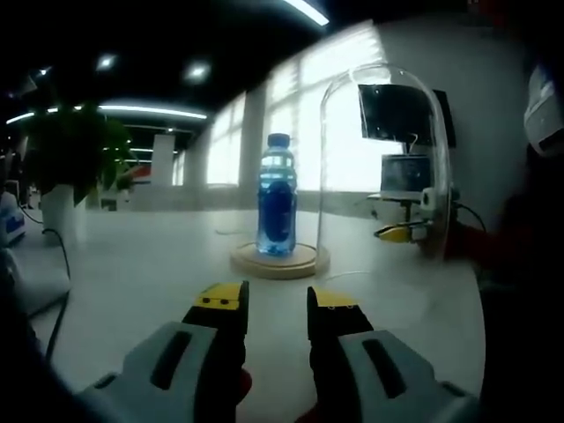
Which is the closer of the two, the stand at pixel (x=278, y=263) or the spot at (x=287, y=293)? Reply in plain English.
The spot at (x=287, y=293), I think.
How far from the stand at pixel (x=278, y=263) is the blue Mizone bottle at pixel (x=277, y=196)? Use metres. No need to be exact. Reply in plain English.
Approximately 0.11 m.
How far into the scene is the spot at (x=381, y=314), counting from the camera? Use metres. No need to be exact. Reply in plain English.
0.17 m.
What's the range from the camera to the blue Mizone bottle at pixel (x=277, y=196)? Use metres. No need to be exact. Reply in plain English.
The depth is 0.30 m.
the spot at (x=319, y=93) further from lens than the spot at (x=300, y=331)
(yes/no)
Yes
